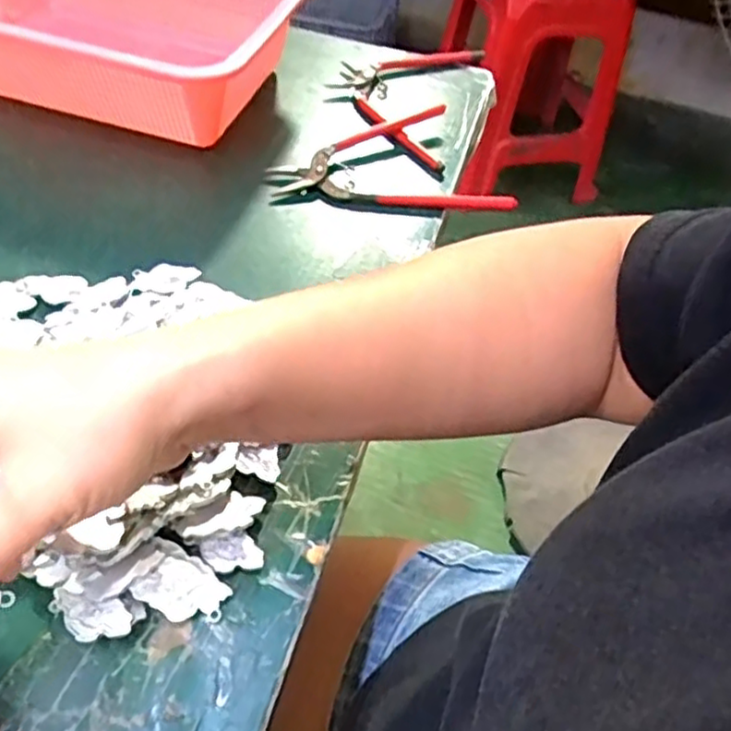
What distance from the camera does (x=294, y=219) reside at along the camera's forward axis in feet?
1.473

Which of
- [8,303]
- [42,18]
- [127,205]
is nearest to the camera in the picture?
[8,303]

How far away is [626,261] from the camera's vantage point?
28.2 centimetres

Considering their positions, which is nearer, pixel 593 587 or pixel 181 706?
pixel 593 587

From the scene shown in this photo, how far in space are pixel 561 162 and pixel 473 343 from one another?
1400 millimetres

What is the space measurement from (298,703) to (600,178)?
1402mm

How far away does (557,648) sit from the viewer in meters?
0.193

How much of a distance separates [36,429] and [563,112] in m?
1.672

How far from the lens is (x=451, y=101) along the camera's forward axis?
552 millimetres

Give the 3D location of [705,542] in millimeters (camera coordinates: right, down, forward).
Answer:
(88, 46, 178)

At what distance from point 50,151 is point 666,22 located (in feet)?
4.895

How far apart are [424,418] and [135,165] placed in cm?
30.3

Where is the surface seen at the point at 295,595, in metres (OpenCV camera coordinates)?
(-0.030, 0.098, 0.296)

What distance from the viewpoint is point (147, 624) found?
0.282 meters

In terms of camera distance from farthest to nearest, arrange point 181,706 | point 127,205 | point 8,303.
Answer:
1. point 127,205
2. point 8,303
3. point 181,706

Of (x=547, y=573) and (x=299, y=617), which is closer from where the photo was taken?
(x=547, y=573)

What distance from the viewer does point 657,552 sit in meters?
0.187

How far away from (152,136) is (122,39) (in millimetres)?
173

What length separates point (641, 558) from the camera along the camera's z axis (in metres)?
0.189

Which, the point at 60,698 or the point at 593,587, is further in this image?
the point at 60,698

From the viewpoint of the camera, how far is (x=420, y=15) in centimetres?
200.4

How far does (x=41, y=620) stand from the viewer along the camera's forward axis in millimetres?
281

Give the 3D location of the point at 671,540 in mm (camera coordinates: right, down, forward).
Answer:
(82, 47, 186)
